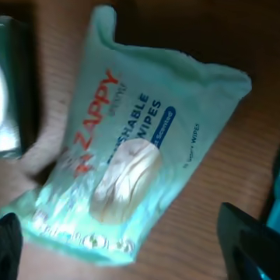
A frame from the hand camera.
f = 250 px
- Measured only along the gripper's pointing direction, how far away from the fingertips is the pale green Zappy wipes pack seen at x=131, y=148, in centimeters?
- It's 2.3 centimeters.
